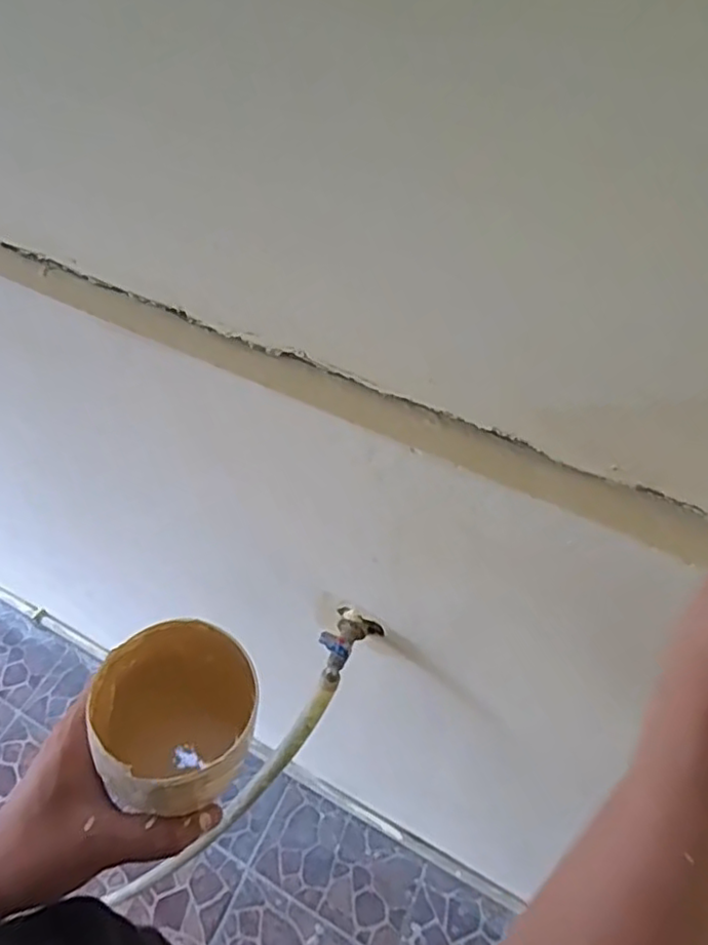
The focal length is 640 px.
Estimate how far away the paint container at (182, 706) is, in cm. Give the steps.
Endpoints: (172, 620), (172, 817)
Actual span: about 11.4 cm
Apparent span = 817 - 620 = 197 px
Distance = focal length * actual span / apparent span = 640 * 11.4 / 197 = 37.0 cm
